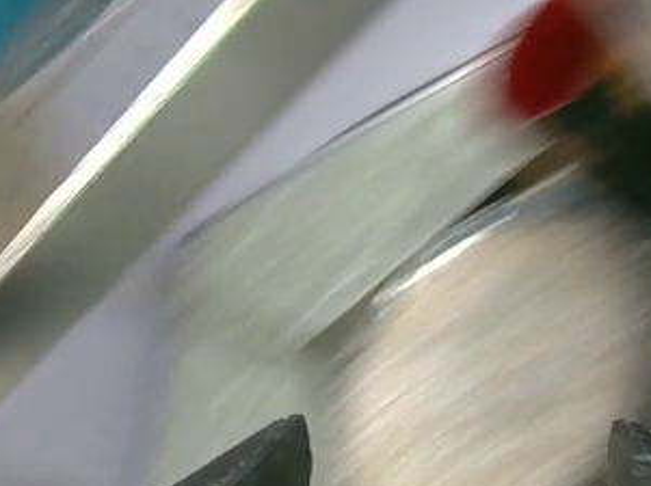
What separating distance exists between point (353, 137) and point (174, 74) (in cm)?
65.5

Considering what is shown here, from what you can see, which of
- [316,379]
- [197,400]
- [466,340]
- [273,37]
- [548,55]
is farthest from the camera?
[197,400]

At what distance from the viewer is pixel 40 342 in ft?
1.002

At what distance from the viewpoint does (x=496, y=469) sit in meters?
0.503

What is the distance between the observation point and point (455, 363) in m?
0.584

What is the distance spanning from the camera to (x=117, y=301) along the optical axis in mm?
1034

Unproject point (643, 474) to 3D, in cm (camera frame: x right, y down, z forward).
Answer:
(4.2, 3.1, 10.6)

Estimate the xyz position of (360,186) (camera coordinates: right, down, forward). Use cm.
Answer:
(3.6, -5.4, 84.9)

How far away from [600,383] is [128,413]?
64.4cm

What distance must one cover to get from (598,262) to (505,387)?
0.100 meters

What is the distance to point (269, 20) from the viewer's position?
0.243 m

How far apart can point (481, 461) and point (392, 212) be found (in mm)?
320

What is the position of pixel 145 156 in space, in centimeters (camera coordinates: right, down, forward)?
(-5.1, -2.4, 26.4)

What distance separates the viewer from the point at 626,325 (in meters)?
0.477

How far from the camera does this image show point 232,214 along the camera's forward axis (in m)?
1.023

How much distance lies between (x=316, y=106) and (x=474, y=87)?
0.774 feet

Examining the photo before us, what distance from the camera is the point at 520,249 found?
23.28 inches

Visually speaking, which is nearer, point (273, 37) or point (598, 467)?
point (273, 37)

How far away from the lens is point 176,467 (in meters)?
0.875

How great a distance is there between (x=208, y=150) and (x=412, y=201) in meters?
0.522

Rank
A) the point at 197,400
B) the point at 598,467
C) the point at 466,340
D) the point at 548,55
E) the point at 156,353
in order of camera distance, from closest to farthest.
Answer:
the point at 598,467 < the point at 548,55 < the point at 466,340 < the point at 197,400 < the point at 156,353

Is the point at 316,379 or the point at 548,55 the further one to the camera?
the point at 316,379
